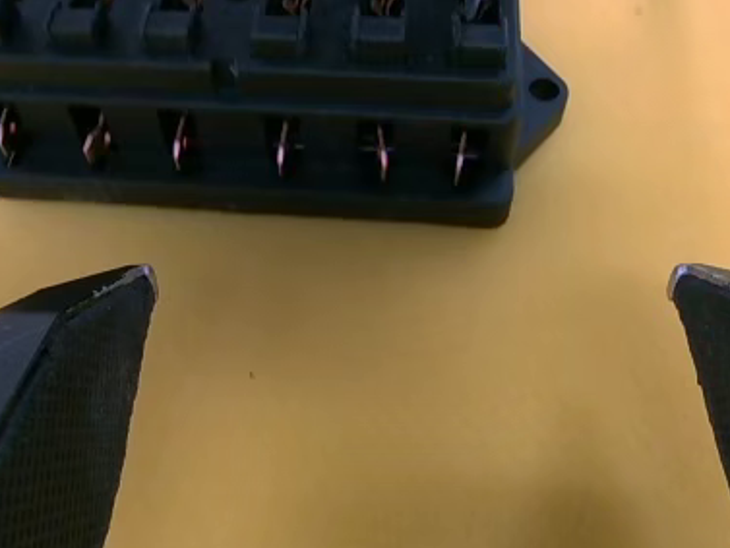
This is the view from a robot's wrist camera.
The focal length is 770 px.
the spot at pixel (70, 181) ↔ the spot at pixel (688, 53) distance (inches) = 4.7
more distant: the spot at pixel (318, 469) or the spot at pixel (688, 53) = spot at pixel (688, 53)
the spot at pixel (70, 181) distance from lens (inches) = 5.1
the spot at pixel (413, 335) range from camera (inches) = 4.8
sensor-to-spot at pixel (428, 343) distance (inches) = 4.7
